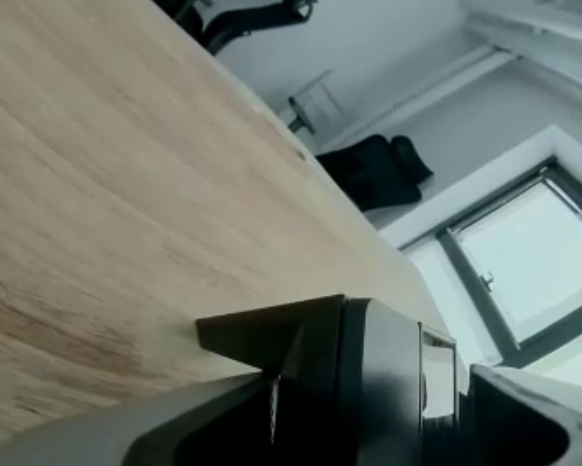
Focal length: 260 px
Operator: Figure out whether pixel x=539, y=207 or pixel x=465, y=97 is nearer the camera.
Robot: Pixel x=539, y=207
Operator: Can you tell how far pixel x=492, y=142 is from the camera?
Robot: 1.21 m
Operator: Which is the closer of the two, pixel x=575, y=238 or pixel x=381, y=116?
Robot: Pixel x=575, y=238
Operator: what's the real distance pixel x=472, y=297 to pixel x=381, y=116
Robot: 1.34 m
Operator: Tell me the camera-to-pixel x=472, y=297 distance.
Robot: 1.18 m
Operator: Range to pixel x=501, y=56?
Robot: 1.21 m
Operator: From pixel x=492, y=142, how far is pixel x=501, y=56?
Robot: 0.72 m
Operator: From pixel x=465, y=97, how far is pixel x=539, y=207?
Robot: 0.99 m
